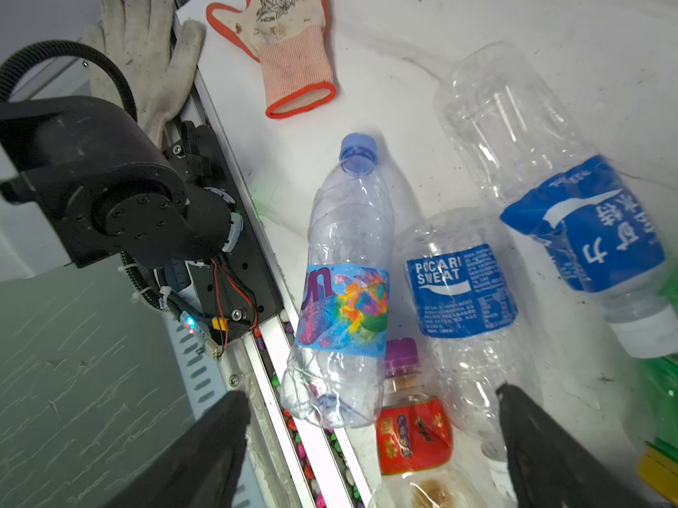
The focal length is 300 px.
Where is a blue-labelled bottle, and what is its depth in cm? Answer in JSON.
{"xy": [563, 198], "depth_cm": 17.4}
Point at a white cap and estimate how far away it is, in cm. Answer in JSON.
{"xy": [655, 336], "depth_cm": 16.3}
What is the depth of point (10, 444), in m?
0.312
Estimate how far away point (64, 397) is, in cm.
30.6
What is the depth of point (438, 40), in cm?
26.9
